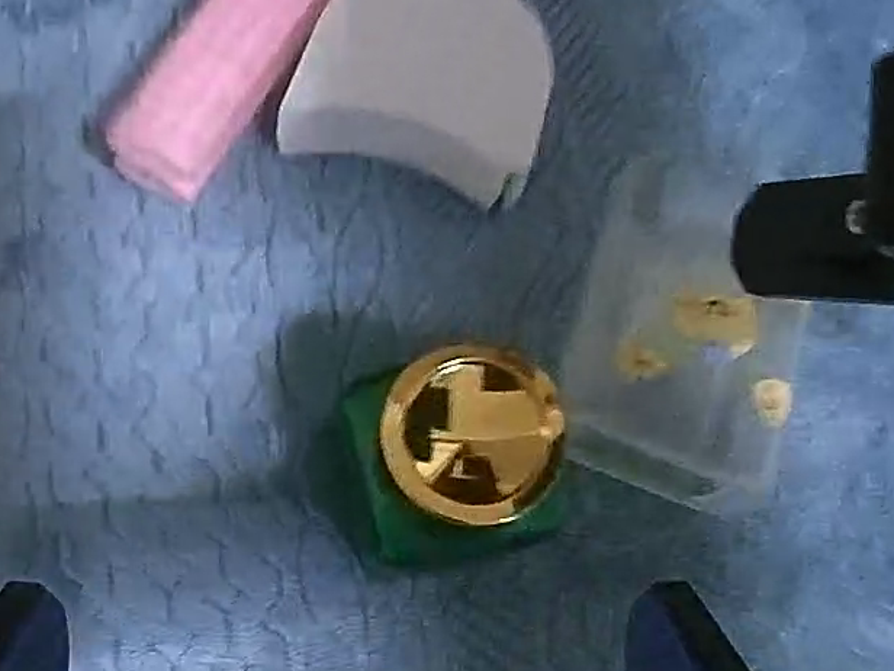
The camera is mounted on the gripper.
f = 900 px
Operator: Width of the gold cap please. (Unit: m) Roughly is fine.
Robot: 0.03 m.
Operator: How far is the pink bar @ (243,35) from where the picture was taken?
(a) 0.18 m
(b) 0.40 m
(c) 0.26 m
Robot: a
